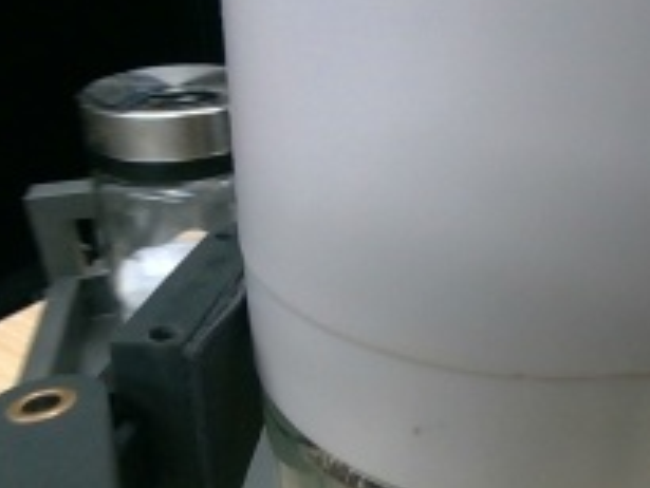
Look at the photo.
* **nearest pick (the spot at pixel 169,331, the spot at pixel 556,74):** the spot at pixel 556,74
* **further back: the spot at pixel 283,404 or the spot at pixel 344,58:** the spot at pixel 283,404
* **depth at the spot at pixel 410,451:** 63 mm
